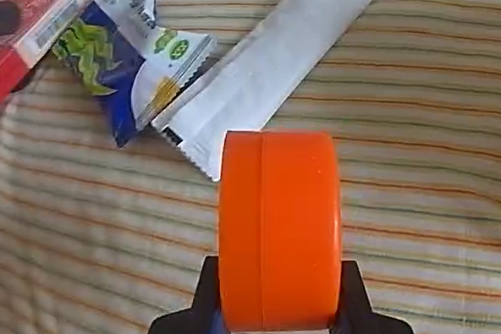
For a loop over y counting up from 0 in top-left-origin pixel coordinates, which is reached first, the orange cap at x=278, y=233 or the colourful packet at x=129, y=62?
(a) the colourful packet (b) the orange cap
a
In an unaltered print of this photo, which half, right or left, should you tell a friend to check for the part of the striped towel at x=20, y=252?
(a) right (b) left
b
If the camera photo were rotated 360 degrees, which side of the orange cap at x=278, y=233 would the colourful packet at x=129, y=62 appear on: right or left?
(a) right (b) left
b
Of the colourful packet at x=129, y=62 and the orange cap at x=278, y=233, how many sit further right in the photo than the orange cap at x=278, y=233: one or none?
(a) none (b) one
a
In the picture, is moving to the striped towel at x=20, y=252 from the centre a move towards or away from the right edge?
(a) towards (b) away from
b
